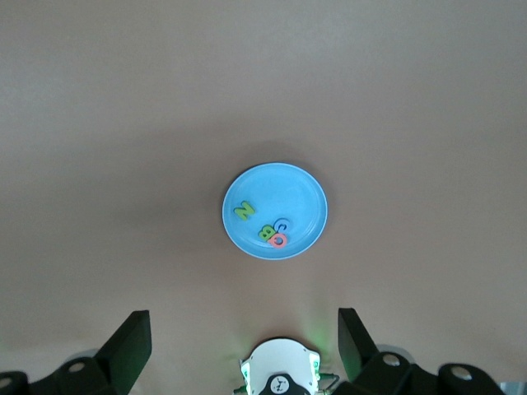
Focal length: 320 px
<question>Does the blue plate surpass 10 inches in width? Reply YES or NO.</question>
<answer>NO</answer>
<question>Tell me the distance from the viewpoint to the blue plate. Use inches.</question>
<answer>24.4</answer>
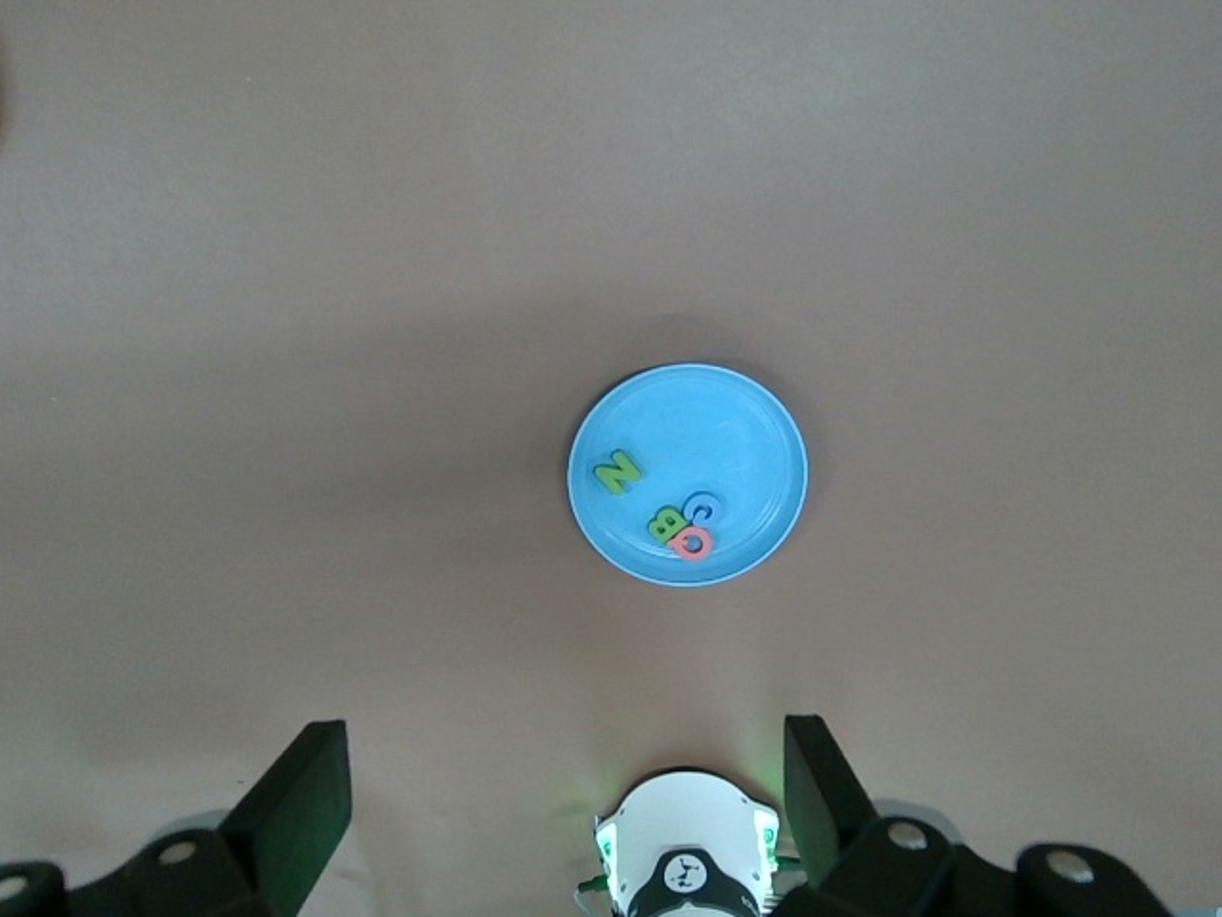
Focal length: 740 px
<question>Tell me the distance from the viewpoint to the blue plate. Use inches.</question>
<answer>24.9</answer>
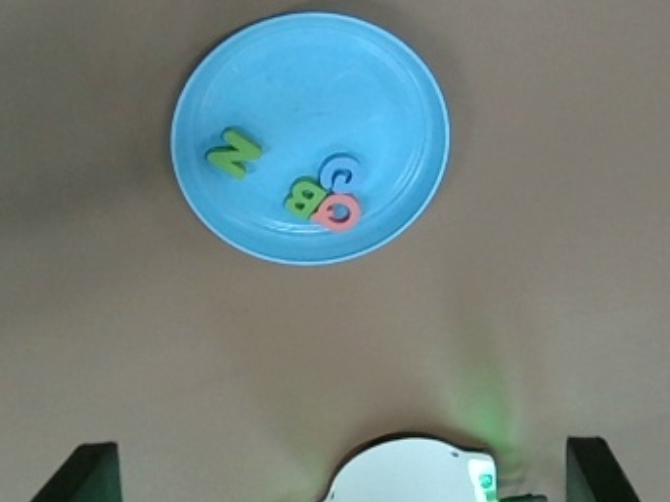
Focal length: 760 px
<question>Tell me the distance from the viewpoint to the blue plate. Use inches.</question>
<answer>21.4</answer>
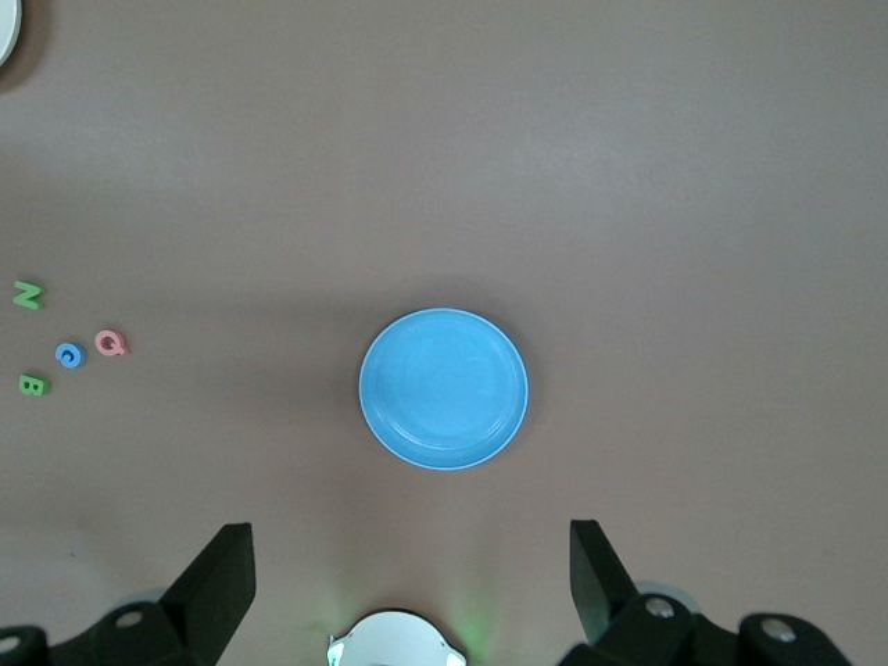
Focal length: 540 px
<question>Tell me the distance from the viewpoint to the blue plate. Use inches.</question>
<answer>25.7</answer>
